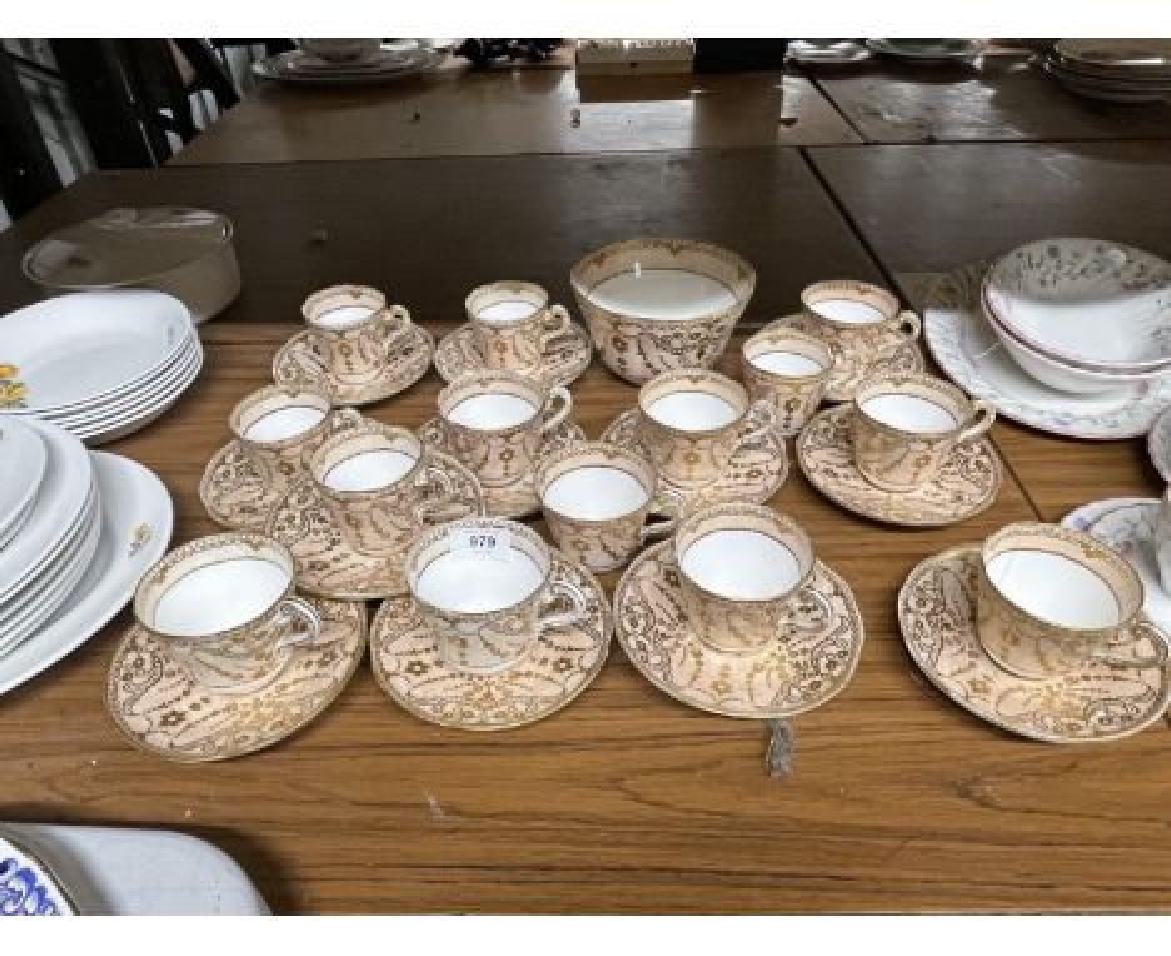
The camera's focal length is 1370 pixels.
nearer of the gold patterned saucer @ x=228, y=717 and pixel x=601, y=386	The gold patterned saucer @ x=228, y=717.
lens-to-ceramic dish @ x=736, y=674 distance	28.8 inches.
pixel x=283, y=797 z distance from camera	27.0 inches.
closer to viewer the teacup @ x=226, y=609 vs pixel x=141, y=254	The teacup @ x=226, y=609.
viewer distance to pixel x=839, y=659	28.7 inches.
